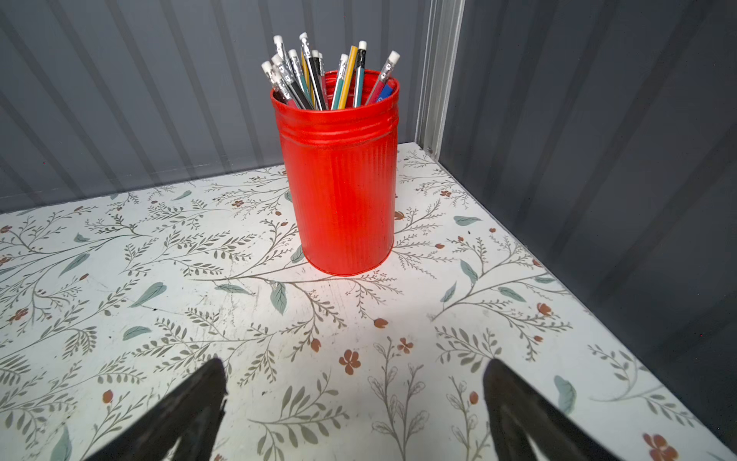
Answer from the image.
camera to the spot at (249, 224) distance pls
Report lengths in cm. Digits only.
32.7
camera to the spot at (157, 109) distance pls
Report lengths in cm. Digits only.
37.2
camera to the spot at (421, 116) distance pls
Report lengths in cm. Digits only.
47.2
camera to the spot at (202, 320) distance pls
Report lengths in cm. Digits only.
23.4
camera to the spot at (623, 69) distance pls
Report lengths in cm. Digits only.
20.6
camera to the spot at (657, 254) distance pls
Report lengths in cm. Digits only.
20.8
Camera-to-spot at (57, 216) range? Report lengths in cm. Digits only.
35.2
What's the as-the-crow-flies distance from the spot at (249, 224) to the spot at (421, 116)? Report lengths in cm. Digits only.
34.6
